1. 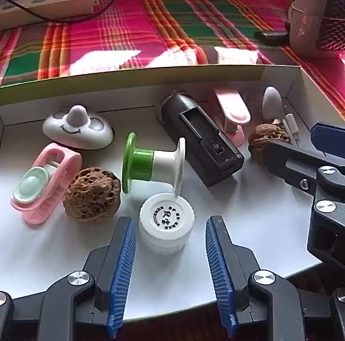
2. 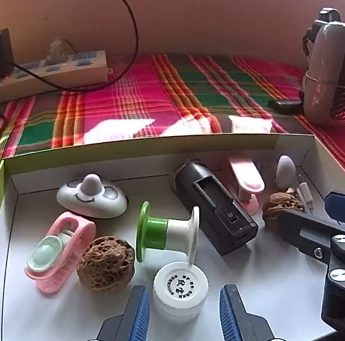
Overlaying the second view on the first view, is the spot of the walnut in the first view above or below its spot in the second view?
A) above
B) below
A
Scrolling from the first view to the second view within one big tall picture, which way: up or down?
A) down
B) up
B
